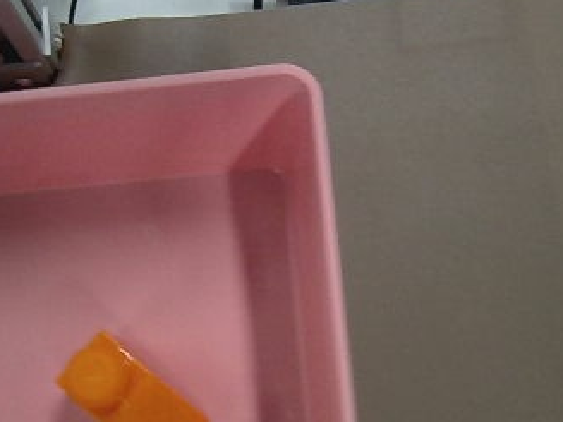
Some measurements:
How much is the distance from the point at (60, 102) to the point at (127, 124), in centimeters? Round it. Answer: 3cm.
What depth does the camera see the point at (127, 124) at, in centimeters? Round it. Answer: 33cm.
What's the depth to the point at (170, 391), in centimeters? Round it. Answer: 34cm.
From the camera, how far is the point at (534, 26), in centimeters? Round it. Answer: 43cm.
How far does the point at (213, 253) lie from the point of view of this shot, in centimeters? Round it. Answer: 39cm.
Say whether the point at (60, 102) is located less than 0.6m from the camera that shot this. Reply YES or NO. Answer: YES.
